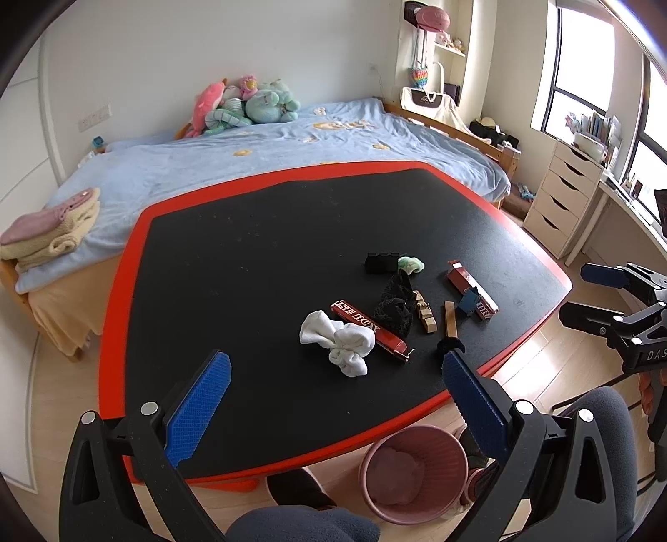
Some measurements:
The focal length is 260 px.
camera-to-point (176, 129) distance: 112.4 centimeters.
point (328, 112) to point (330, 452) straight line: 164.1 centimeters.
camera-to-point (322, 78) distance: 125.6 centimeters.
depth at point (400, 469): 49.3 centimeters.
